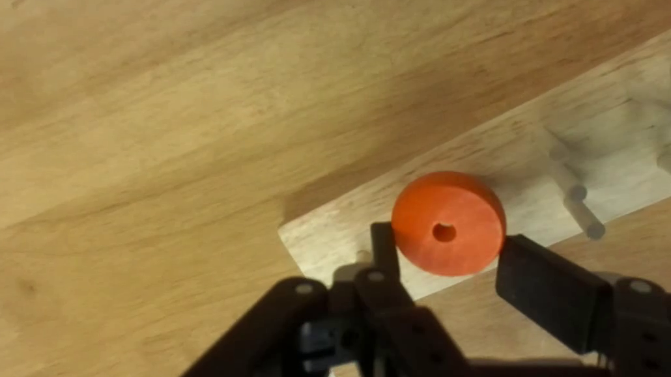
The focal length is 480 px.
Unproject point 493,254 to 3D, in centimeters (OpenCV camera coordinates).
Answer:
(4.8, 2.0, 14.3)

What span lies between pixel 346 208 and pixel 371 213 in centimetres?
1.1

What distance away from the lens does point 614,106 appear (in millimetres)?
154

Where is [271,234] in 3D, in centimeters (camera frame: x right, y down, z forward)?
(-2.8, 2.1, 21.3)

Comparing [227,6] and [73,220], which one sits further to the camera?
[73,220]

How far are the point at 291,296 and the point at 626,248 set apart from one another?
144 millimetres

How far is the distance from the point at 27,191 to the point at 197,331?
4.04 inches

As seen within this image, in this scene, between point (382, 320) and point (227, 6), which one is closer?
point (382, 320)

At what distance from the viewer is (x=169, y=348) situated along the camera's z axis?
24.5 cm

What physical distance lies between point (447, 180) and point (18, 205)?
0.206 m

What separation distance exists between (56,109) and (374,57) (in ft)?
0.460

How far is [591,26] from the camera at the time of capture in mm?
163

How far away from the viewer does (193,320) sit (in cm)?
23.7

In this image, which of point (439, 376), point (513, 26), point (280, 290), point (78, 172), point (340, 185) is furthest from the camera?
point (78, 172)

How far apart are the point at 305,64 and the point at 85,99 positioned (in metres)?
0.098

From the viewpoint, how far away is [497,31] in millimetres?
169

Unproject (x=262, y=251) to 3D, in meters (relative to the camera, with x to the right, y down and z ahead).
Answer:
(-0.033, 0.028, 0.217)

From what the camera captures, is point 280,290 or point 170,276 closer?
point 280,290

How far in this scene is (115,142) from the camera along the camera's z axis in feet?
0.703

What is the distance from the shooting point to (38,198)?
0.231 meters

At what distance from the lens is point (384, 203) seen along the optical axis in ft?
0.618

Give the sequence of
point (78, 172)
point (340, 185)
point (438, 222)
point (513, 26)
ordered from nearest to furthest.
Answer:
point (438, 222)
point (513, 26)
point (340, 185)
point (78, 172)

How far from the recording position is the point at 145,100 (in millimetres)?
205
